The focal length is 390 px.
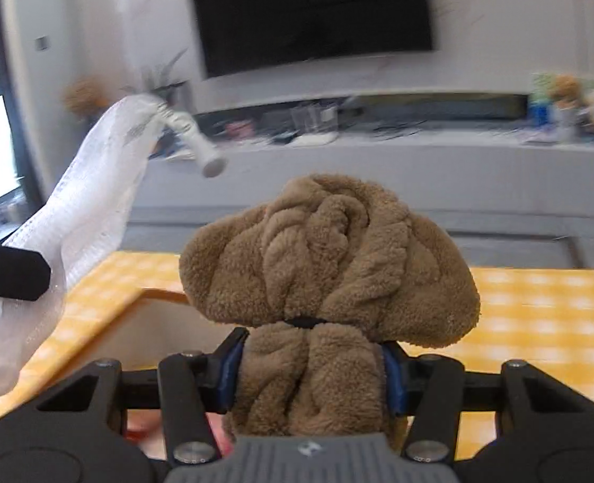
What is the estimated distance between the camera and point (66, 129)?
7.552ft

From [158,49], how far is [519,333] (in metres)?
2.284

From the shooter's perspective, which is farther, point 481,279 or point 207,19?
point 207,19

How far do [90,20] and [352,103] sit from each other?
6.016ft

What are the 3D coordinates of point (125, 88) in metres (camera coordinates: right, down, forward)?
(-1.089, -0.966, 2.198)

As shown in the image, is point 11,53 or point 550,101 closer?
point 550,101

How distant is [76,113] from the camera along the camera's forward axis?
2248 millimetres

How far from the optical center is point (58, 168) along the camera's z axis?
230.2cm

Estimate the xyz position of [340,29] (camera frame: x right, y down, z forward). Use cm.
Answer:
(18.8, -94.0, 156.7)

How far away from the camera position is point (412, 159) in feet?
5.229

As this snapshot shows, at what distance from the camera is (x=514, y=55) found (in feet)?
4.645

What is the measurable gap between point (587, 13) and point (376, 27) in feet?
3.277

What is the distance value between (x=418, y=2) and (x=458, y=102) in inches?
19.90

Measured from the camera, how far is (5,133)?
2.294 m

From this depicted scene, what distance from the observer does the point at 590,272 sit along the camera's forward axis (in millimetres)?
452

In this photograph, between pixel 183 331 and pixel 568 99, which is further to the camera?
pixel 568 99

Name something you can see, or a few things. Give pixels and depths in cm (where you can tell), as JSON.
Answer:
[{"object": "bunched brown plush cloth", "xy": [329, 251]}, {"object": "open box", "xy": [160, 326], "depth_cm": 41.2}, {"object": "long white counter", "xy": [425, 161], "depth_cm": 157.7}, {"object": "yellow checked cloth", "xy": [584, 337], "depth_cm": 35.7}, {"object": "pouch", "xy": [70, 230]}]

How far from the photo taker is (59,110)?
2.225 meters
